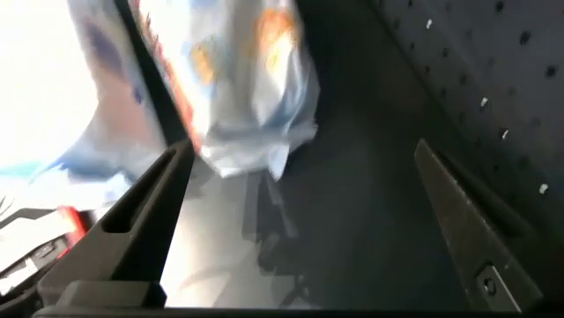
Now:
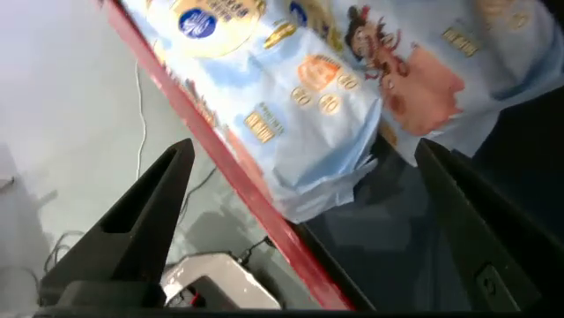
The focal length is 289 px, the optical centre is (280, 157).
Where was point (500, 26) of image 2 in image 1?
[257, 61]
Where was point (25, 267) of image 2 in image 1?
out of view
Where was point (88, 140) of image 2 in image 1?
out of view
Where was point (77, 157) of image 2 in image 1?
out of view
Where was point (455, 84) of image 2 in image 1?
[191, 109]
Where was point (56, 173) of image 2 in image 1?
out of view
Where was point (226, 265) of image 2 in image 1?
hidden
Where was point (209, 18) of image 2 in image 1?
out of view
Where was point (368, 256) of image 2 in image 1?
hidden
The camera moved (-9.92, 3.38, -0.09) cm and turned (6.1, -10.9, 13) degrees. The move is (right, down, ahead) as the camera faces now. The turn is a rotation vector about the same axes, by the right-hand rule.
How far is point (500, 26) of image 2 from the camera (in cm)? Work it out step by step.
Match in image 1: (257, 61)
Lens distortion: small
With the camera's turn undone = (257, 61) rotated by (-6.1, 10.9, -13) degrees = (295, 95)
Shift in x = 295 - 500 = -205 px
Pixels from centre = 295 - 280 = 15 px
Depth = (focal length * move right - pixels from centre * move ahead) / shift = (289 * (-9.92) - 15 * (-0.09)) / (-205) = (-2866.88 - (-1.35)) / (-205) = -2865.53 / (-205) = 14.0 cm
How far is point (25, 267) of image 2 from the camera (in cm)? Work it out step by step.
Match in image 1: out of view, so can't triangulate
Depth ≈ 130.9 cm
